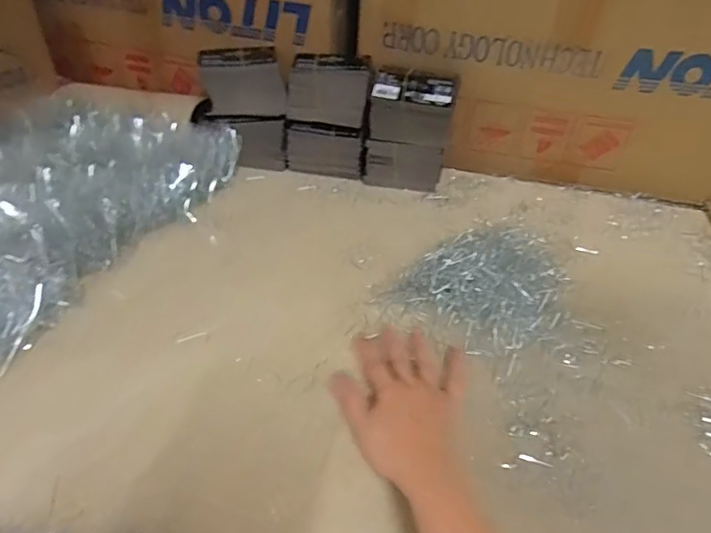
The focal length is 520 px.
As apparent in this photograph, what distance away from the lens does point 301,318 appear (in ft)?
1.68

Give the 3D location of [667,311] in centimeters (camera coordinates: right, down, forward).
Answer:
(33.6, 4.9, 55.1)

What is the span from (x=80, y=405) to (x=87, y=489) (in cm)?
7.6

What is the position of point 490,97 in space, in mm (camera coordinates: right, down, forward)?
(180, -224, 684)

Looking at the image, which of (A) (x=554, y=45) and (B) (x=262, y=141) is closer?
(A) (x=554, y=45)

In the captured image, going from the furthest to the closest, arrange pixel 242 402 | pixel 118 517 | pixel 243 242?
pixel 243 242
pixel 242 402
pixel 118 517

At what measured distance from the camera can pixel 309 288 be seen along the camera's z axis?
54.6cm

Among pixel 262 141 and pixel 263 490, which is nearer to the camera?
pixel 263 490

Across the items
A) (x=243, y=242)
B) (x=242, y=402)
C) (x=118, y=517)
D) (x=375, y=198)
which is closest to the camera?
(x=118, y=517)

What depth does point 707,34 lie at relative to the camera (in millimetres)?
586

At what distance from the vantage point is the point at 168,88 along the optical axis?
2.682 ft

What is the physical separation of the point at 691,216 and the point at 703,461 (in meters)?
0.39

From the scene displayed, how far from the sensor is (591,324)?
522 mm

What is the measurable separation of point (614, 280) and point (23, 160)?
0.71 m

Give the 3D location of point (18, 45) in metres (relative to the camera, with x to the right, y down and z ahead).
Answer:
(-0.462, -0.304, 0.716)

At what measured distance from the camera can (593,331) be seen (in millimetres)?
515

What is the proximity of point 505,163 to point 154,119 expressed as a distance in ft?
1.62

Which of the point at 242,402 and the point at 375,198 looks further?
the point at 375,198

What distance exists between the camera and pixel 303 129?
69.4cm

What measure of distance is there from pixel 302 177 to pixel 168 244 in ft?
0.69

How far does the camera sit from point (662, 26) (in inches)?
23.13

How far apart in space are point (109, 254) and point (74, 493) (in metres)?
0.26

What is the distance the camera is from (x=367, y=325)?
0.51 meters
